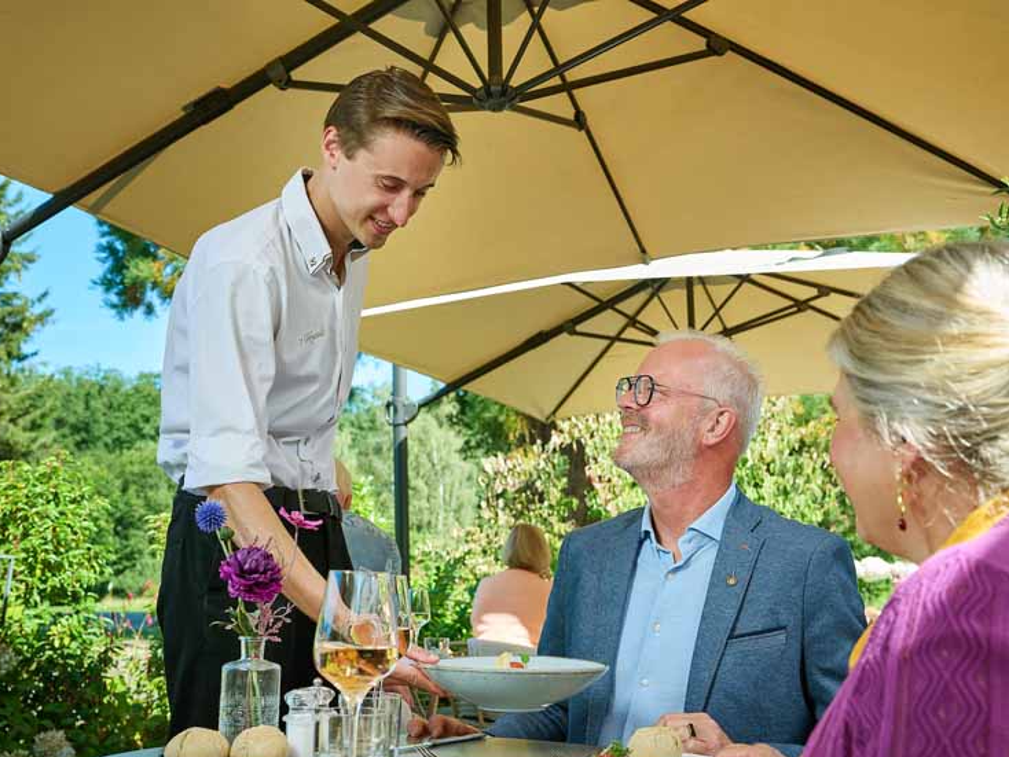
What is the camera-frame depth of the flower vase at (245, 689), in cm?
187.0
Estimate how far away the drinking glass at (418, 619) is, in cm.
238.1
